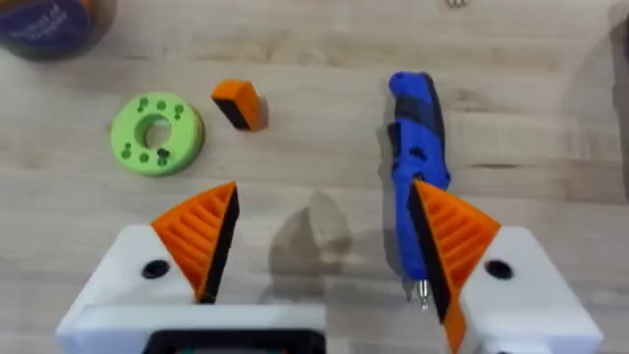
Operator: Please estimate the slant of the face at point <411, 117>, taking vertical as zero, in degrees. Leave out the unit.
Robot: 73
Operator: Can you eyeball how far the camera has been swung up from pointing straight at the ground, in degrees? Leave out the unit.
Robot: 12
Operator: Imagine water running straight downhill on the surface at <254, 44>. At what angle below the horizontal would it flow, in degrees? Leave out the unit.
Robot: 0
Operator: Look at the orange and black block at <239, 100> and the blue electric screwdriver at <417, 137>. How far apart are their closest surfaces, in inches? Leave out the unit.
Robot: 5.1
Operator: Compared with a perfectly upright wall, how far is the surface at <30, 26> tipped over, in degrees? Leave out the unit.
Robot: 7
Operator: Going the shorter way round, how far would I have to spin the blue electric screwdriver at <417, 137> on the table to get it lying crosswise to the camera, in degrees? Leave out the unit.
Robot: 90
